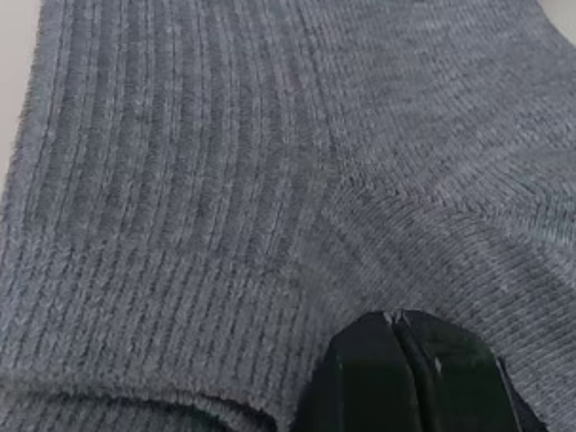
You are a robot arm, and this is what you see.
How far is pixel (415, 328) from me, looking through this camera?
The depth is 8.5 cm.
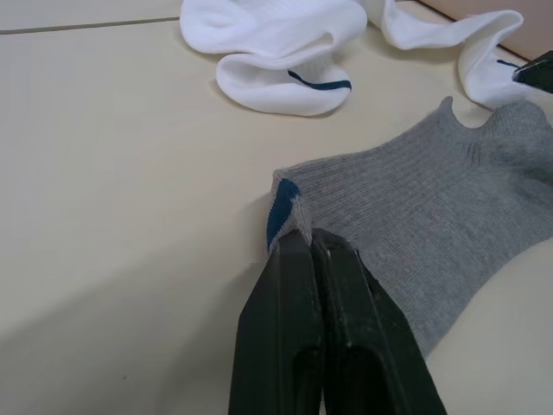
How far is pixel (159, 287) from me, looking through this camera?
The depth is 10.6 cm.
